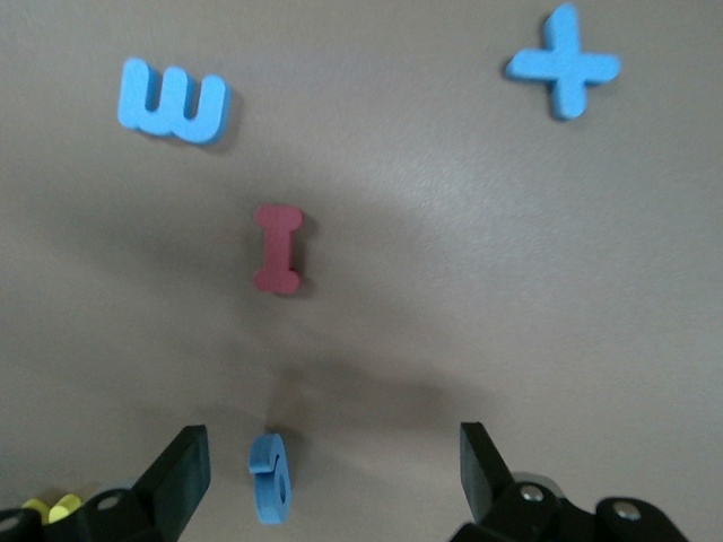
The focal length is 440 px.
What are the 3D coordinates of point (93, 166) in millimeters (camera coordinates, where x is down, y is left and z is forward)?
(-40, 101, 162)

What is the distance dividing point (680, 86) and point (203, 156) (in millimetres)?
177

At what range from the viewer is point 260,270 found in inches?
6.35

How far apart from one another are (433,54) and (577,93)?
2.09 inches

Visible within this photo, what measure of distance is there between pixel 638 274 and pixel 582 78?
0.077 metres

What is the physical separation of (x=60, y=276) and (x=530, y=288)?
18.1 centimetres

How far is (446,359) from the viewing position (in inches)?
6.77

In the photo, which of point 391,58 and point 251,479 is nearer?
point 391,58

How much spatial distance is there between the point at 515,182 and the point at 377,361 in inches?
3.40

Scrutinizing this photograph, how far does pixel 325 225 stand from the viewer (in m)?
0.166

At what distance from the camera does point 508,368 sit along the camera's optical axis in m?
0.172

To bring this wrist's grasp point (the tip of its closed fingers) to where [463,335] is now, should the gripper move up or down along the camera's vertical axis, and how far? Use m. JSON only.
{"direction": "up", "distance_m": 0.035}

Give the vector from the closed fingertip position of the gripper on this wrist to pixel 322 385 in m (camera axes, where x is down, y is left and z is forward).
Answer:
(-0.015, 0.006, 0.010)

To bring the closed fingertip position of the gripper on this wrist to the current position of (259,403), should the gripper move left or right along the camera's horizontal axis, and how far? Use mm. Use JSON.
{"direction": "left", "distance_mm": 31}

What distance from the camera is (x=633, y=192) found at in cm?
16.4

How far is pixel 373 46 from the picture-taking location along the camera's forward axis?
157 mm

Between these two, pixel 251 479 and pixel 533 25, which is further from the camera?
pixel 251 479

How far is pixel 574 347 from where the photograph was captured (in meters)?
0.171

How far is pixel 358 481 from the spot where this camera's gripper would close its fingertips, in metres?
0.030

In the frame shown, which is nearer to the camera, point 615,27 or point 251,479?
point 615,27

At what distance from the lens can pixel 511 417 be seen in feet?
0.573

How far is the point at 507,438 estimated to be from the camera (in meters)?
0.176

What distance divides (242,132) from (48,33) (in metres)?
0.077

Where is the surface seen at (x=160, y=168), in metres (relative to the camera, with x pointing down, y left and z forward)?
(-0.039, 0.076, 0.163)

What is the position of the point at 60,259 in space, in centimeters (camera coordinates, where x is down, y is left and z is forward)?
(-0.5, 11.7, 16.6)
